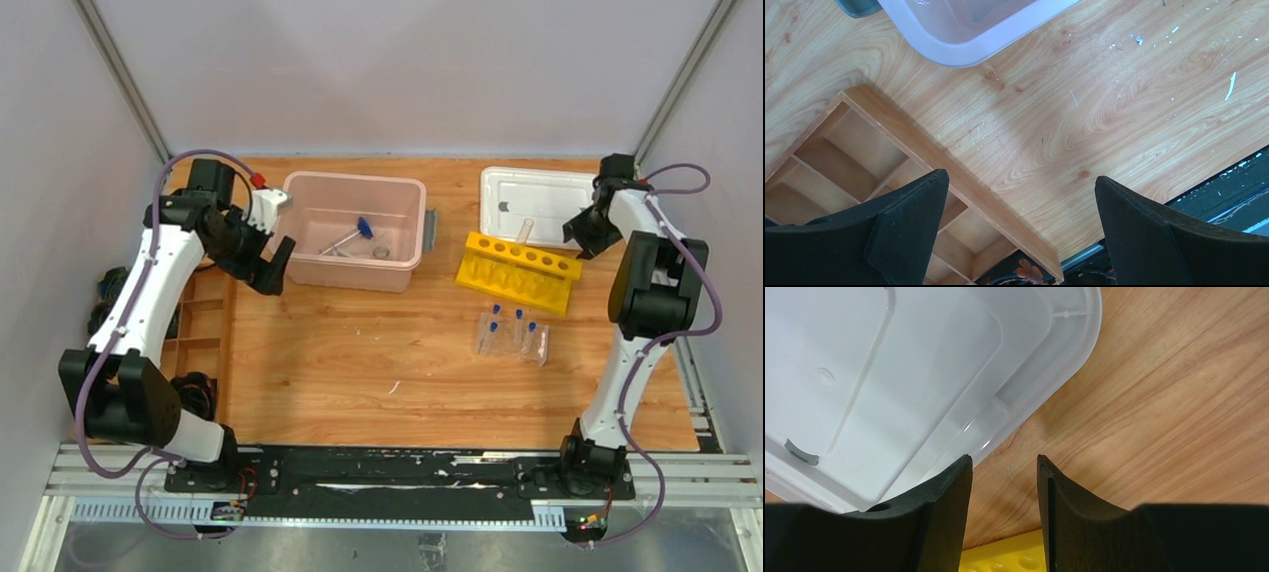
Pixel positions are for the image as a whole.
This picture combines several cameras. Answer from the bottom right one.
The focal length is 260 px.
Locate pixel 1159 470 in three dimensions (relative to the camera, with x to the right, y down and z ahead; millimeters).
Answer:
(87, 26, 153)

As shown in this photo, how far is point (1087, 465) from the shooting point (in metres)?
0.161

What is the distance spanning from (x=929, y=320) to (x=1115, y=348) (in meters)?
0.095

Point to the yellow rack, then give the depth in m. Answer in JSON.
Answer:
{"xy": [1003, 554], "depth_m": 0.210}

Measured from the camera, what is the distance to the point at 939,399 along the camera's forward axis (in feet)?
0.511

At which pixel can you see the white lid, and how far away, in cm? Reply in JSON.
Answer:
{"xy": [896, 376], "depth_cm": 15.4}

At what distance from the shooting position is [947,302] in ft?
0.412

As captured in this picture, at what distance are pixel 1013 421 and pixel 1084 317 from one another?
68 mm

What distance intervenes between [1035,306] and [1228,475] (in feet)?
0.467

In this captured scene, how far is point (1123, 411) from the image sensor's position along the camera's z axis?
0.138 metres

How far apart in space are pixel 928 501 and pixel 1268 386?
0.507ft

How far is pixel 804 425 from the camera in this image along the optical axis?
195mm

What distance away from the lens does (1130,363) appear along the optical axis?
0.125 metres

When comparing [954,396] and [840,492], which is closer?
[954,396]

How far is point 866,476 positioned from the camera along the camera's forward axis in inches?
8.32

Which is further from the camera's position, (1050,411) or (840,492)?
(840,492)

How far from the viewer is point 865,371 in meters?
0.157

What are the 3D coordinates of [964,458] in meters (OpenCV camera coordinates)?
(-0.026, 0.016, 0.135)

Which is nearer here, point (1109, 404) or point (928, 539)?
point (928, 539)
